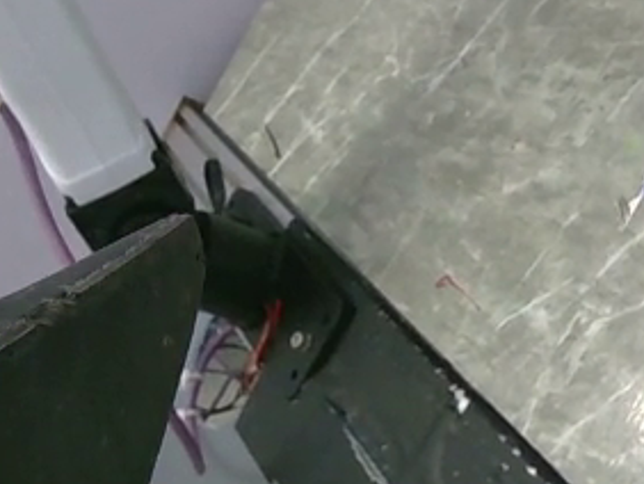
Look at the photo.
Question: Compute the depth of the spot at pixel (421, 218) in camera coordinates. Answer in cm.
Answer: Its depth is about 53.2 centimetres.

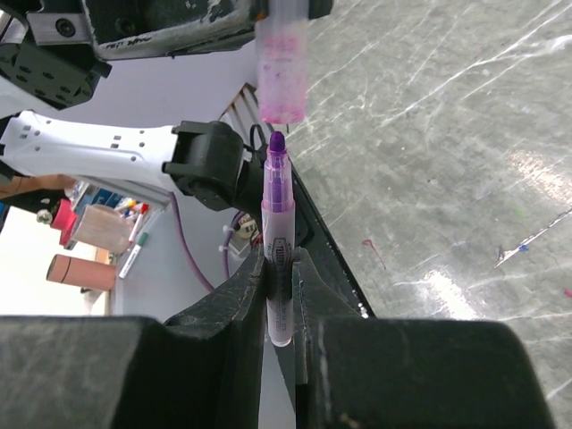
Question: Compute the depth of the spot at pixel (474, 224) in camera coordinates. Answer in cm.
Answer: Its depth is about 28.3 centimetres.

